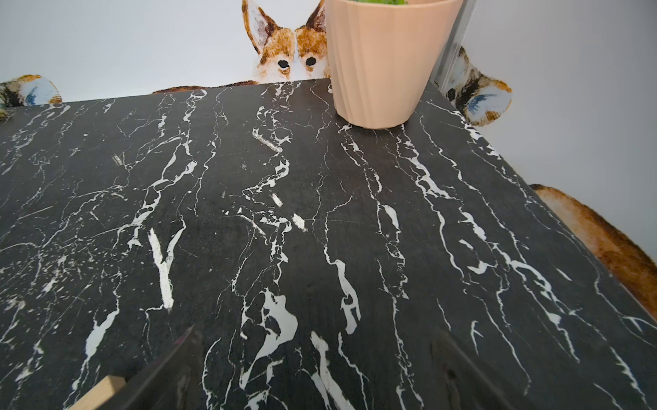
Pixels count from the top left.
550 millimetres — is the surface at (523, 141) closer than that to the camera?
yes
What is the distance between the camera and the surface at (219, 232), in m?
0.208 metres
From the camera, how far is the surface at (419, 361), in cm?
14.6 centimetres
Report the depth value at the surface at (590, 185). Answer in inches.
9.2 inches
